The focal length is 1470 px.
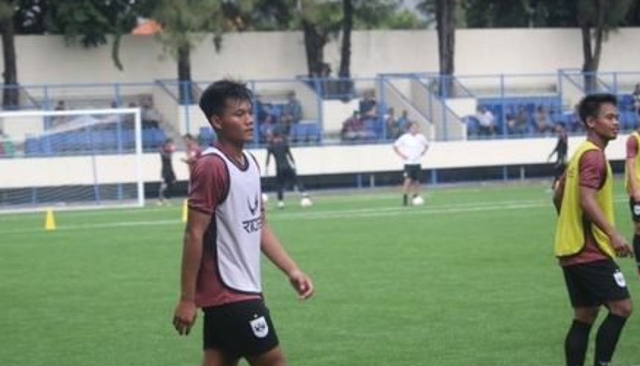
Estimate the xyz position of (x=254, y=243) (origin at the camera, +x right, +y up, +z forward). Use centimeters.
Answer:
(-35, -32, 771)

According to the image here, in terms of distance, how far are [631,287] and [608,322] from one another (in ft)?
23.0

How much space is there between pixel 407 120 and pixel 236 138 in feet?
134

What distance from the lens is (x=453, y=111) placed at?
49.8 meters

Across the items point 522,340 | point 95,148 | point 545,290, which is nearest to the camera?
point 522,340

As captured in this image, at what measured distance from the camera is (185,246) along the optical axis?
7.52 m

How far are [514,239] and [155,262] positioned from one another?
6.07 meters

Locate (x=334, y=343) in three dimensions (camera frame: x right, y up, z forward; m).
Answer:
(0.13, -1.44, 13.23)

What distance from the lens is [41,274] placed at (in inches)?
802

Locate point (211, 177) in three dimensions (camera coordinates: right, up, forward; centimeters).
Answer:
(-55, 3, 751)

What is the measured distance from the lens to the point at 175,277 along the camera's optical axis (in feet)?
64.5

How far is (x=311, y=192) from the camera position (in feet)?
149

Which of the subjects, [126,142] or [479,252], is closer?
[479,252]

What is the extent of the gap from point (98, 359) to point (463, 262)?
8.76 metres

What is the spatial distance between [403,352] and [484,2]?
50.6 metres

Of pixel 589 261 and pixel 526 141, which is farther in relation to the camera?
pixel 526 141

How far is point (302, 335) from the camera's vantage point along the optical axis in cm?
1376

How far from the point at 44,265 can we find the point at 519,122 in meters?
30.3

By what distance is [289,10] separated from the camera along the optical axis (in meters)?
50.9

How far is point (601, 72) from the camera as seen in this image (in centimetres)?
5558

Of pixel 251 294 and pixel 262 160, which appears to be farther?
pixel 262 160

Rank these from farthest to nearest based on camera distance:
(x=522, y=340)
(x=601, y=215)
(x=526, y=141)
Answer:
(x=526, y=141) → (x=522, y=340) → (x=601, y=215)

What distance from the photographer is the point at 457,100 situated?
1995 inches
